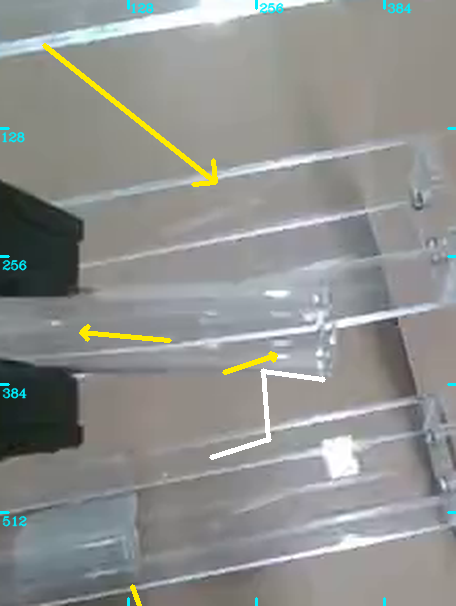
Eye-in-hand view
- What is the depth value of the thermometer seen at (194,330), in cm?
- 16.6 cm
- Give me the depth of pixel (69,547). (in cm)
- 31.0 cm
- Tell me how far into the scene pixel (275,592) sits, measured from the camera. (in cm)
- 29.2 cm
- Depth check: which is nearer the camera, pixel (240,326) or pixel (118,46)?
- pixel (240,326)
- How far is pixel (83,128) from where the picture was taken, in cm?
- 41.8 cm
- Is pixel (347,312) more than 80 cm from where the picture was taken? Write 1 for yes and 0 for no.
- 0
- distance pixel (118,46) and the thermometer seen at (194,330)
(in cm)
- 31.6 cm
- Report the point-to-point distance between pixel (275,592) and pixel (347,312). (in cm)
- 12.2 cm
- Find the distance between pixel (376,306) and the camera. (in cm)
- 34.5 cm
